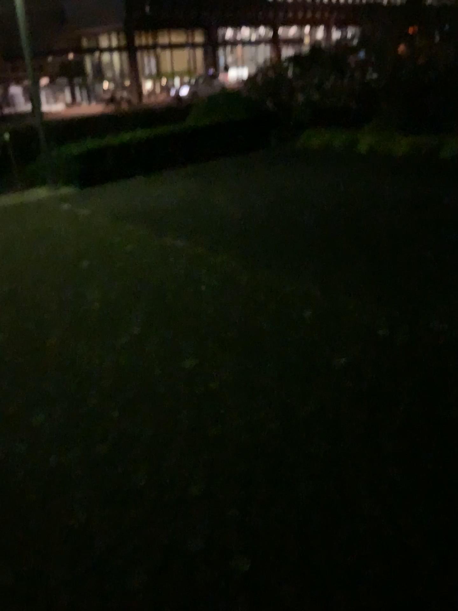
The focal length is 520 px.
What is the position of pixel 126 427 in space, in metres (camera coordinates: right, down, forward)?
(-0.52, 0.66, 2.65)

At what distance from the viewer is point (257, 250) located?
490 centimetres

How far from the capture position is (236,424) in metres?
2.61

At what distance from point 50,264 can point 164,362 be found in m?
2.34

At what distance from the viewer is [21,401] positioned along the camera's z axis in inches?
115

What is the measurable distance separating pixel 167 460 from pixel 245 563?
0.66 meters

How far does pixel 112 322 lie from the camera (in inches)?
147

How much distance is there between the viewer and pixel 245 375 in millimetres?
3006

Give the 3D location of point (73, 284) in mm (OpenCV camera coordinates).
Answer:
(-1326, -127, 4453)

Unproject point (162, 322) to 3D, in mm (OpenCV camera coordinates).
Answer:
(-468, 166, 3678)

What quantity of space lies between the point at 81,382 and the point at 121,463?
0.78 m

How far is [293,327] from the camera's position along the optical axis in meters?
3.48

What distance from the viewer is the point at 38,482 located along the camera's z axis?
2.34 metres

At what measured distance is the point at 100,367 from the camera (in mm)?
3180

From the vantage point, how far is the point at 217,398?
2816mm
